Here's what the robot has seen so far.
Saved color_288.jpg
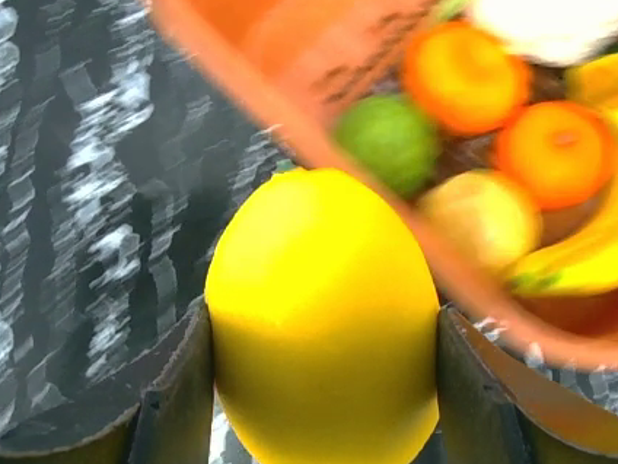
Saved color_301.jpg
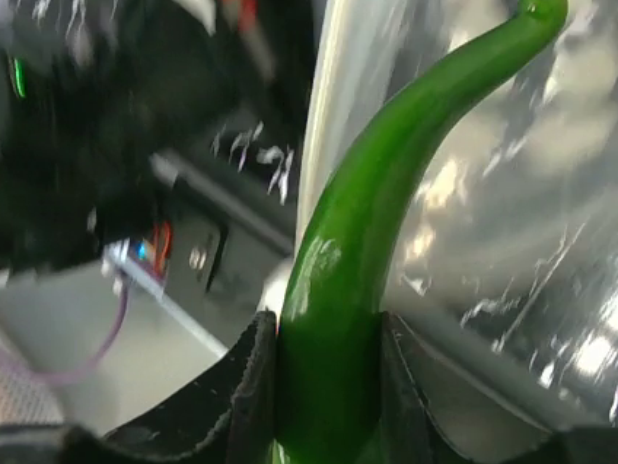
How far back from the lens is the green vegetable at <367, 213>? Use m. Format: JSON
{"result_m": 0.129}
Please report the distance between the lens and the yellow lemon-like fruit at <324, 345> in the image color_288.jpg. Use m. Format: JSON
{"result_m": 0.125}
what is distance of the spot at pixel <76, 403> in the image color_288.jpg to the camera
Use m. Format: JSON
{"result_m": 0.085}
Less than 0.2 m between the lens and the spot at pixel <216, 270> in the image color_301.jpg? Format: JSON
{"result": false}
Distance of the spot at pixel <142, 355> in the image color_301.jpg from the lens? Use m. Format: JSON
{"result_m": 0.606}
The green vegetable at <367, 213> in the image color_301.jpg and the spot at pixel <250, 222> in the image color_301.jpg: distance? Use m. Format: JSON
{"result_m": 0.348}
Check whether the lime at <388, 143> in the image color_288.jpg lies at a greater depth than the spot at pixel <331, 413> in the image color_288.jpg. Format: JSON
{"result": true}
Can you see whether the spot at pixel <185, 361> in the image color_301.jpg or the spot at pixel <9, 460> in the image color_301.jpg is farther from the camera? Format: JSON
{"result": "spot at pixel <185, 361> in the image color_301.jpg"}
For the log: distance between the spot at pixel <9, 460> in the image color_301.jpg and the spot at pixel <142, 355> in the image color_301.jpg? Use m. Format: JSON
{"result_m": 0.606}
